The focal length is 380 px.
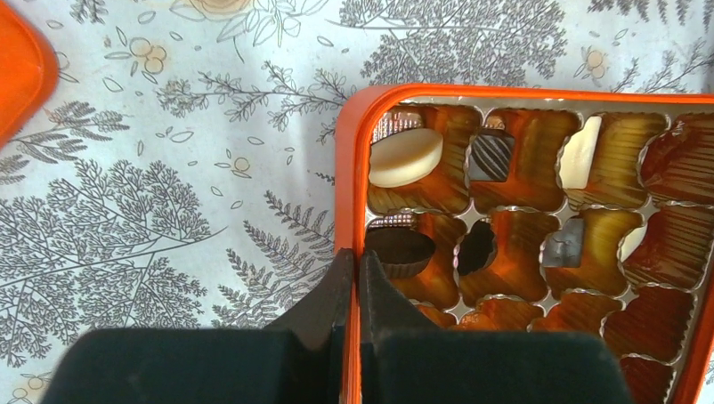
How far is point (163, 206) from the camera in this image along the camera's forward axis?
197 millimetres

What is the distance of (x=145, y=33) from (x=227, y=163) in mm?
71

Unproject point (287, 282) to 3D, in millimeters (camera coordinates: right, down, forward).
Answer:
(-39, 45, 213)

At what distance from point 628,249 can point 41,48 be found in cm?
29.8

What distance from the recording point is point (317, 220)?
0.690 ft

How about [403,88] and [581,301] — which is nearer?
[403,88]

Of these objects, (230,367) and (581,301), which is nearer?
(230,367)

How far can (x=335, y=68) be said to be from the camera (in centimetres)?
20.0

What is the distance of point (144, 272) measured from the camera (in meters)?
0.200

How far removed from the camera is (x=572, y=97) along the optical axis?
0.484 ft

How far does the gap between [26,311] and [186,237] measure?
0.284ft

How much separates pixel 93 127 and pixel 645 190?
0.273 metres

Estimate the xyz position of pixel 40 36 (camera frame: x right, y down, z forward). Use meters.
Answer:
(-0.142, -0.074, 0.173)

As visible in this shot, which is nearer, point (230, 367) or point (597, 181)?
point (230, 367)

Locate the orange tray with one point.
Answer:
[344, 169]

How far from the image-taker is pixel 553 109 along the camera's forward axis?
0.529ft

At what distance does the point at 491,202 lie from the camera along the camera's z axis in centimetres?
18.5

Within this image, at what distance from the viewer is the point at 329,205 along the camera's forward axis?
0.210 m
